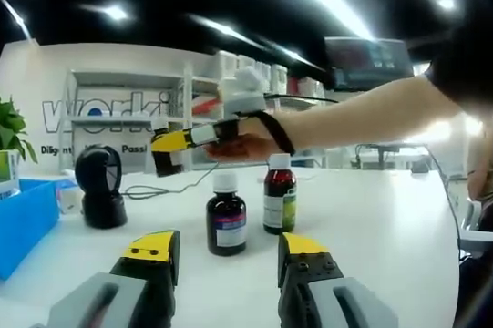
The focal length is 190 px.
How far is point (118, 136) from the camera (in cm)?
205.1
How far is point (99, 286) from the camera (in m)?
0.050
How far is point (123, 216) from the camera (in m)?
0.287
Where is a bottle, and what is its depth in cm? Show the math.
Position in the image: (226, 208)
Opposite edges: (207, 214), (245, 214)
Size in pixels = 245 − 207 = 38 px
True size ≈ 4.3 cm
Depth = focal length × true size / size in pixels = 190 × 4.3 / 38 = 21.5 cm
